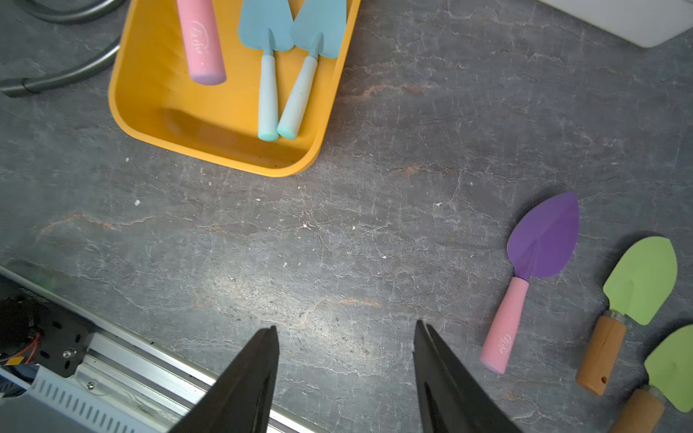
**How far ahead of the fingertips, along the gripper's axis, is the purple-bladed shovel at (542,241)? In centimetres, please. A rough figure will do.**
19

**Looking at the wrist camera feed, what's the up/down separation between the pink handle at (496,349) and the gripper's pointing line? In centimetres, please. A rough figure will do. Count up as positive.**
-16

**Along the gripper's forward direction, how far do the fingertips have left to the pink handle at (496,349)? In centimetres, please. A rough figure will do.**
11

**I'm aiming for the purple-bladed shovel: left or right from here?**
right

**Exercise: find the lateral displacement from the fingertips to the pink handle at (496,349). In centimetres, please. A rough figure will do. Use signs: + is left.**
-17

